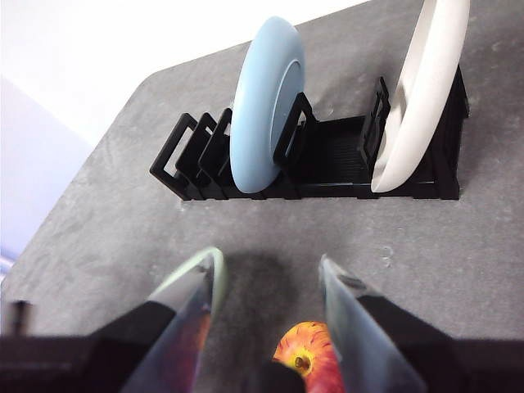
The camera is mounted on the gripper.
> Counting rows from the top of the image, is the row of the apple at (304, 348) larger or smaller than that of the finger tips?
The row number is larger for the apple at (304, 348).
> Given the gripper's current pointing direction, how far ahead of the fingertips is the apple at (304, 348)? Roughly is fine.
About 4 in.
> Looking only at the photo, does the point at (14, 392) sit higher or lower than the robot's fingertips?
The point at (14, 392) is lower in the photo.
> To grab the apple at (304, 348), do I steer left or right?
Right, I think.
